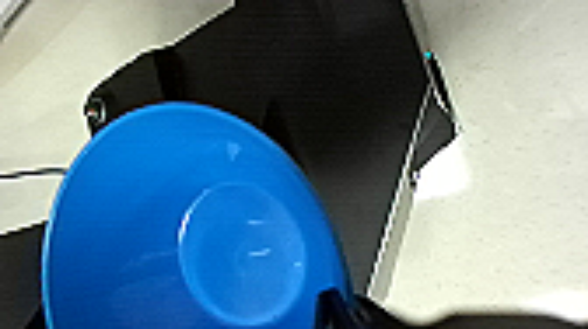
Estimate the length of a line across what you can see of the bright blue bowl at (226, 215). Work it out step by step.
Actual size ≈ 12.9 cm
Edge pixels: (54, 215), (323, 215)
Apparent size = 323 - 54 = 269 px
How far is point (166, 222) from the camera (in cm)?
18.5
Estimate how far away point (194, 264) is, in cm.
18.7
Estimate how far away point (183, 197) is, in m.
0.188
